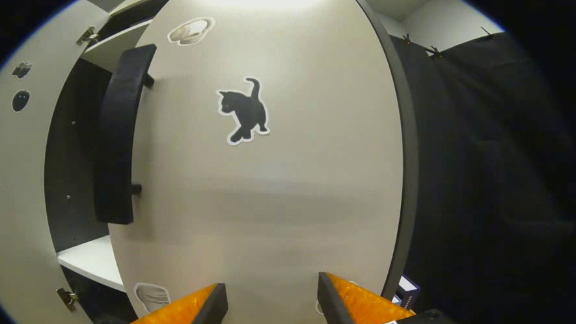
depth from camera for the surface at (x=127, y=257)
~123 mm
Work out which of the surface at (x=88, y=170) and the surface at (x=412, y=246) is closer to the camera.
the surface at (x=88, y=170)
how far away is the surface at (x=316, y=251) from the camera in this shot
~147 mm
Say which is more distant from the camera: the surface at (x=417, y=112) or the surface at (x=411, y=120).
the surface at (x=417, y=112)
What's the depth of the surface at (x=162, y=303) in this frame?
~124 mm
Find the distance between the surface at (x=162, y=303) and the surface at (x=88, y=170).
~329 mm
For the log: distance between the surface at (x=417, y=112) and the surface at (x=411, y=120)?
~741 mm
